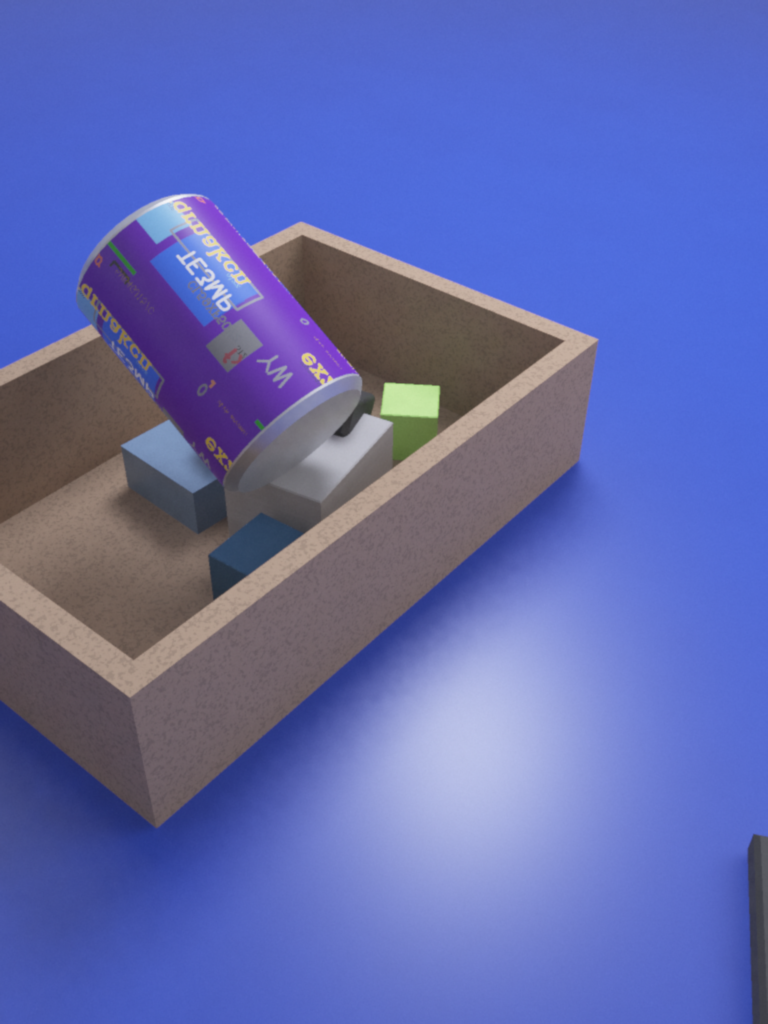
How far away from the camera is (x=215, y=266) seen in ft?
1.46

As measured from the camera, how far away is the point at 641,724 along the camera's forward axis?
45.8 cm

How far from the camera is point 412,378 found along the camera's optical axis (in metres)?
0.63

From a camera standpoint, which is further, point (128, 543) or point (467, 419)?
point (128, 543)

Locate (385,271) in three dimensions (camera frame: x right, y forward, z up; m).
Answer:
(0.001, 0.602, 0.131)

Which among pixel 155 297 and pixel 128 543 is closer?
pixel 155 297

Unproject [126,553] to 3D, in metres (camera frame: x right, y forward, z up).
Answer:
(-0.123, 0.529, -0.020)

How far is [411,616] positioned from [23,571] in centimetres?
18.3

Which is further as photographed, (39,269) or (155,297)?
(39,269)

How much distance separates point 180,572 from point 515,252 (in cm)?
38.4

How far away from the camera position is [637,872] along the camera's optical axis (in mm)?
405

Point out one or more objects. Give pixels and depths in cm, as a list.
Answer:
- can (216,340): 43.7 cm

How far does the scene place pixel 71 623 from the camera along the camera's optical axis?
39.4 centimetres

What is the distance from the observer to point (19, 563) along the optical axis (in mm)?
523

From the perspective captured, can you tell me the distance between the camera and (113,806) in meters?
0.42

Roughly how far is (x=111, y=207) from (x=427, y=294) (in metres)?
0.34

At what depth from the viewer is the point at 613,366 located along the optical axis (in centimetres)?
66.7

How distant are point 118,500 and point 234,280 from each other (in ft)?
0.53
